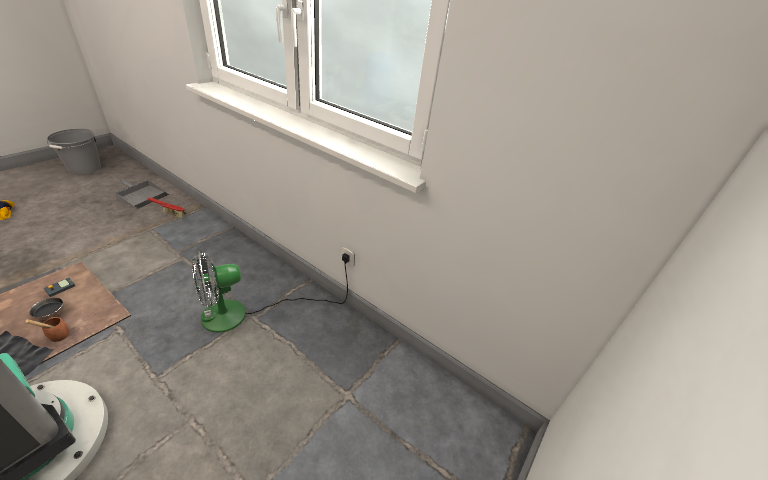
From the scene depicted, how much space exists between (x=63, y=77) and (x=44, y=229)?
1324mm

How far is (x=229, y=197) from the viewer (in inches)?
92.33

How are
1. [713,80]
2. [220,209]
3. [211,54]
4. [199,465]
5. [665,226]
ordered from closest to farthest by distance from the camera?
[713,80] < [665,226] < [199,465] < [211,54] < [220,209]

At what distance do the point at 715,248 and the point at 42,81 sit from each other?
389.4cm

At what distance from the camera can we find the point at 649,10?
786 mm

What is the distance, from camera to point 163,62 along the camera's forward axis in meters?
2.120

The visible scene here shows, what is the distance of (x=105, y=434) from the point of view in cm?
137.2

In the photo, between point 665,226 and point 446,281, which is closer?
point 665,226

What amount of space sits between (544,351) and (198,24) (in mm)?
2206

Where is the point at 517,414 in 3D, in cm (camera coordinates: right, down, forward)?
(56.8, 74.2, 156.2)

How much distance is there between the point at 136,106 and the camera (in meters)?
2.613

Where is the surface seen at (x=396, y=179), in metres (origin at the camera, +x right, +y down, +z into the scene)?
(0.046, -0.222, 1.346)

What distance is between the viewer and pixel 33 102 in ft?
8.874

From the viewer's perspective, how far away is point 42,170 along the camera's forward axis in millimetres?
2778

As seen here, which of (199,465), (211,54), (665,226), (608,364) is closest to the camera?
(665,226)

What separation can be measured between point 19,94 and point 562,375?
382.9cm

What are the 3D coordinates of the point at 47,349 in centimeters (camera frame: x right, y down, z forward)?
(-147.3, 47.9, 160.7)

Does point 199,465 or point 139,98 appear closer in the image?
point 199,465

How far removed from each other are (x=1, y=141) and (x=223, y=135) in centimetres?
196.5

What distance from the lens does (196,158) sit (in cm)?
239.1

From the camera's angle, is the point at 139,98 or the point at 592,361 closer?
the point at 592,361

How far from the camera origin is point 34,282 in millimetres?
1901

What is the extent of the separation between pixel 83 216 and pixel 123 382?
1424 millimetres
